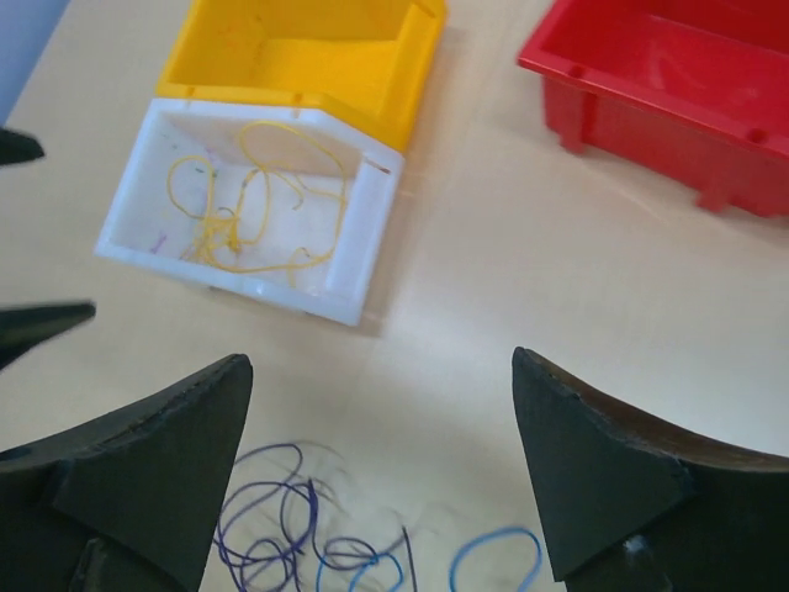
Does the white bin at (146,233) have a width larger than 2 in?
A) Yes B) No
A
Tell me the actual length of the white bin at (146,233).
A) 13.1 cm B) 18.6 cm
B
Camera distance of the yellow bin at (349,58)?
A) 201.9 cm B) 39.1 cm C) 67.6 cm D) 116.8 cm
B
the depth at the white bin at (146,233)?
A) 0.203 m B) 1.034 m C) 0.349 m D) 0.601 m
C
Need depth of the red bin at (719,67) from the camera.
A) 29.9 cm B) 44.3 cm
A
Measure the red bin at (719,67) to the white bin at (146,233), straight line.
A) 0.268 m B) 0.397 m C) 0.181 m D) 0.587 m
B
